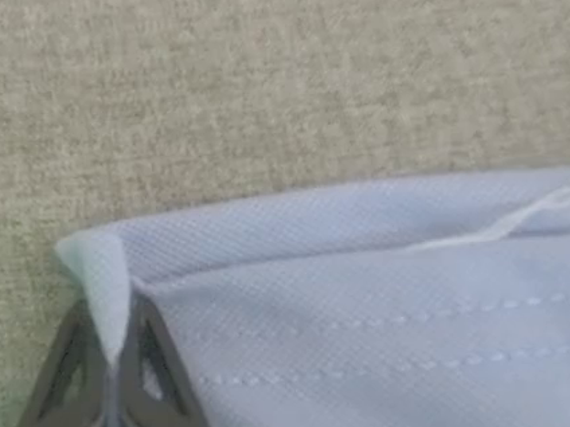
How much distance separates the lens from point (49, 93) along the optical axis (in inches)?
4.25

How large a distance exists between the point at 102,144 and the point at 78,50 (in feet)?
0.058

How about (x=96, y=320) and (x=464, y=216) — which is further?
(x=464, y=216)

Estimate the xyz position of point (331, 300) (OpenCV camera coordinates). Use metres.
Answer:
(0.007, 0.014, 0.111)

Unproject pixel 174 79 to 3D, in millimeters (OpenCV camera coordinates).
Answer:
(-19, -23, 115)

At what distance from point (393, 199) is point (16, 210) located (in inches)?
2.39

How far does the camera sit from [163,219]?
0.105 metres

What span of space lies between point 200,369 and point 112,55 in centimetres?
5.5

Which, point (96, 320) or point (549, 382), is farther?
point (549, 382)

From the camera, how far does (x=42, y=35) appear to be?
111mm

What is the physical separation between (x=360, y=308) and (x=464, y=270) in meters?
0.018

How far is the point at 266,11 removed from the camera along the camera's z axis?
0.402 ft

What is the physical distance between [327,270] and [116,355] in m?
0.038

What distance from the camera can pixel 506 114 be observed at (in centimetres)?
12.7

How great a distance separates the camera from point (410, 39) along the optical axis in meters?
0.127

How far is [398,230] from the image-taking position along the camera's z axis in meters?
0.118

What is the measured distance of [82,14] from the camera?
11.4 centimetres

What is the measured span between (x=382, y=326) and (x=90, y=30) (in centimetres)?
6.9

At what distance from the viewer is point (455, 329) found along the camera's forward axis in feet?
0.377

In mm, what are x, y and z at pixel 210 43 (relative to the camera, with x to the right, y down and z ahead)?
(-13, -30, 118)
